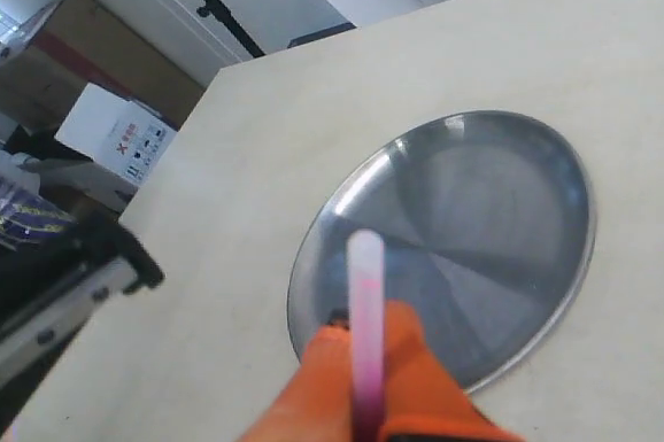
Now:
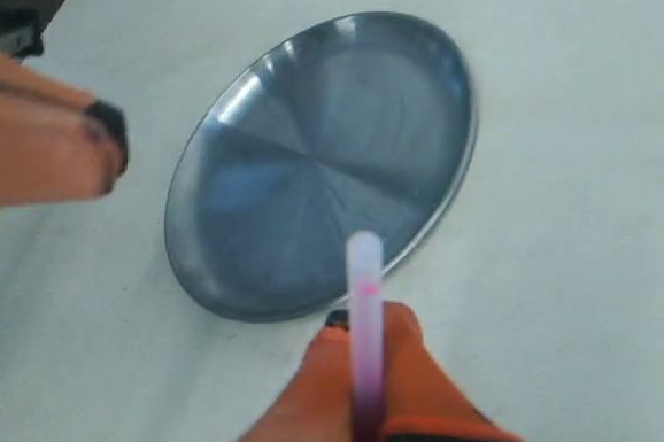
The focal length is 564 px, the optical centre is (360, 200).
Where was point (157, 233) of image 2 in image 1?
[278, 317]
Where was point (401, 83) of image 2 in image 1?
[513, 177]
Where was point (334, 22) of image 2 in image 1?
[444, 120]
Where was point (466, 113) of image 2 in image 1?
[583, 208]
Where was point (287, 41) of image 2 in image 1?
[398, 138]
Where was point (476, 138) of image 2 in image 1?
[594, 233]
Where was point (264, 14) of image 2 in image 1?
[376, 112]
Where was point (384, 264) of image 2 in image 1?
[504, 360]
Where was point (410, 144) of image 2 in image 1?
[525, 237]
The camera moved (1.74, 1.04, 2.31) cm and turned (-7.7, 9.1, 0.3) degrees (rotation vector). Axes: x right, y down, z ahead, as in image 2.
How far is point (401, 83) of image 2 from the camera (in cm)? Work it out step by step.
Match in image 1: (513, 177)
Lens distortion: small
Corrected for the turn = (513, 177) rotated by (7.7, -9.1, -0.3) degrees = (421, 101)
Parallax in x = 421 - 401 = 20 px
Pixels from centre = 421 - 360 = 61 px
Depth = (focal length * move right - pixels from centre * move ahead) / parallax = (564 * 1.74 - 61 * 2.31) / 20 = (981.36 - 140.91) / 20 = 840.45 / 20 = 42.0 cm
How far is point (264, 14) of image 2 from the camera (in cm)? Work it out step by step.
Match in image 1: (376, 112)
Lens distortion: small
Corrected for the turn = (376, 112) rotated by (7.7, -9.1, -0.3) degrees = (284, 31)
Parallax in x = 284 - 264 = 20 px
Pixels from centre = 284 - 360 = -76 px
Depth = (focal length * move right - pixels from centre * move ahead) / parallax = (564 * 1.74 - (-76) * 2.31) / 20 = (981.36 - (-175.56)) / 20 = 1156.92 / 20 = 57.8 cm
